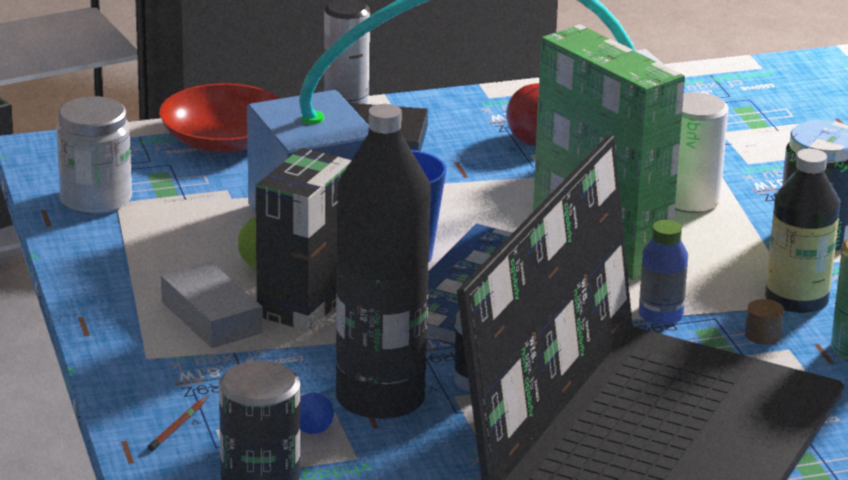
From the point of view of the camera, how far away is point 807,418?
8.224 feet

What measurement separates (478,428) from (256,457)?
0.20 m

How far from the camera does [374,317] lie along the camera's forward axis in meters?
2.46

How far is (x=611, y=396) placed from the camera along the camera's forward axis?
253.2cm

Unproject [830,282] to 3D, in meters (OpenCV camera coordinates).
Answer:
(0.426, 0.045, 2.711)

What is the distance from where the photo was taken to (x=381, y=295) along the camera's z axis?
244.4 centimetres

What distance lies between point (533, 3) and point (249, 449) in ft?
6.09

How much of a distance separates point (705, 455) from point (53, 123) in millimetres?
2467

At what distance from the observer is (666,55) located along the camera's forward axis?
16.424 ft

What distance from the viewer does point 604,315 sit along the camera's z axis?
2583 mm

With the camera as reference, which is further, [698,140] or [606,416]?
[698,140]

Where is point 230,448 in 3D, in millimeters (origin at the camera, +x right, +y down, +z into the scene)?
(-177, 191, 2367)

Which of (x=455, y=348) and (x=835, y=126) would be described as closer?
(x=455, y=348)

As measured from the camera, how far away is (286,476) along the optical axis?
2.38 metres

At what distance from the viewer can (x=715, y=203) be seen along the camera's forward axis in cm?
289.6

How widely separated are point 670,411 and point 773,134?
65.6cm

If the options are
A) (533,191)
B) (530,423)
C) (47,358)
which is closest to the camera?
(530,423)
